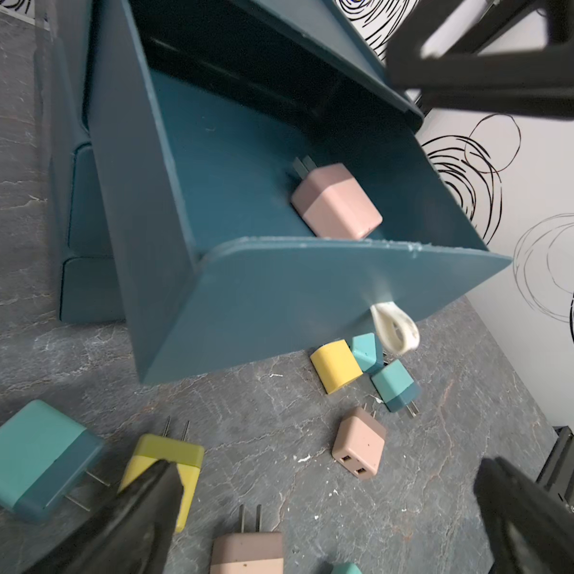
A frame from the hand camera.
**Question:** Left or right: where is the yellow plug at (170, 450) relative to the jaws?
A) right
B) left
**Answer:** B

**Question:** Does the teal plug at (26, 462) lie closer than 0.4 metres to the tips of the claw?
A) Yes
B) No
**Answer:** A

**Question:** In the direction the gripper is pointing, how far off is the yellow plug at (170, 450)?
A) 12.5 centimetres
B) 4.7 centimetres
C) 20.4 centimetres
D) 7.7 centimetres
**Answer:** D

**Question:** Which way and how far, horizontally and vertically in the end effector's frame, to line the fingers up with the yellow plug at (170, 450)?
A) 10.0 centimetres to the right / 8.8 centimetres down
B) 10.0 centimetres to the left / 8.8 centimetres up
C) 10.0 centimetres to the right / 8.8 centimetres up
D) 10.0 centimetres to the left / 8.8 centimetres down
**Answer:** D

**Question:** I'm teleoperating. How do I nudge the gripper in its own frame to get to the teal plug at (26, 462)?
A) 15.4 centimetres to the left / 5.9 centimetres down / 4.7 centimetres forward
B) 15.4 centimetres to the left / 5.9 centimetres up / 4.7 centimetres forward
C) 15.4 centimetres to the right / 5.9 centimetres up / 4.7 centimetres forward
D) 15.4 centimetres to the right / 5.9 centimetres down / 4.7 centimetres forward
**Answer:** A

